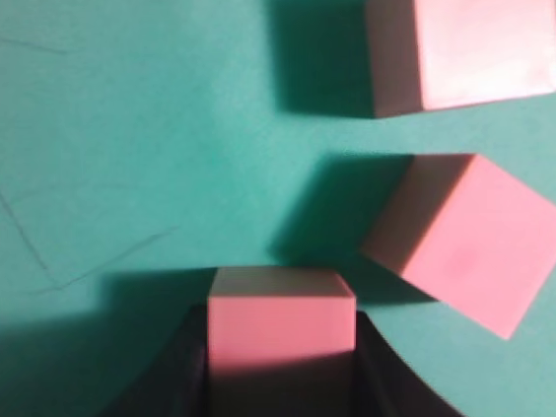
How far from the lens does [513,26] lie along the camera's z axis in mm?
100

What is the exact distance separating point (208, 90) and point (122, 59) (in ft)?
0.071

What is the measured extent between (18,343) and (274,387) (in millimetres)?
69

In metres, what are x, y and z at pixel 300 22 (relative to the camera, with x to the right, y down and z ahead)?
(0.006, -0.047, 0.122)

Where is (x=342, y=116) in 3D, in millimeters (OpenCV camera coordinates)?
(17, -24, 127)

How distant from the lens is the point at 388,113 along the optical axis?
119 mm

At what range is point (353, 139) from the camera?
128mm

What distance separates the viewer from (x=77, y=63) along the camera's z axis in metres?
0.117

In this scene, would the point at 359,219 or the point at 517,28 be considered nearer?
the point at 517,28

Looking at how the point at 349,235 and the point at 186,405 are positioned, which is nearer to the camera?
the point at 186,405

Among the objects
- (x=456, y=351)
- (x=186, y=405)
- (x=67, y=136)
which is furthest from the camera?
(x=456, y=351)

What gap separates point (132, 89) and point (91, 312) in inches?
2.25

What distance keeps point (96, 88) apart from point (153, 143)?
0.73 inches

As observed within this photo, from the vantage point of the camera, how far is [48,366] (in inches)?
4.93

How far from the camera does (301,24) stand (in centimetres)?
12.2

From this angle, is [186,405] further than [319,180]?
No

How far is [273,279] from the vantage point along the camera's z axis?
11.4cm

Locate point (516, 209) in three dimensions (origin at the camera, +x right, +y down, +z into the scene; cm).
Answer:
(5.1, 0.0, 10.3)

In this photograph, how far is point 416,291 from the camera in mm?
136

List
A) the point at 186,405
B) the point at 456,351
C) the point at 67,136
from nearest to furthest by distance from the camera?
1. the point at 186,405
2. the point at 67,136
3. the point at 456,351

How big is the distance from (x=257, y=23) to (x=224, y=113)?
0.079 ft

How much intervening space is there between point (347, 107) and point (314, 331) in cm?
6.0

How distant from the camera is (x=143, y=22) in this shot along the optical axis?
11.8 centimetres
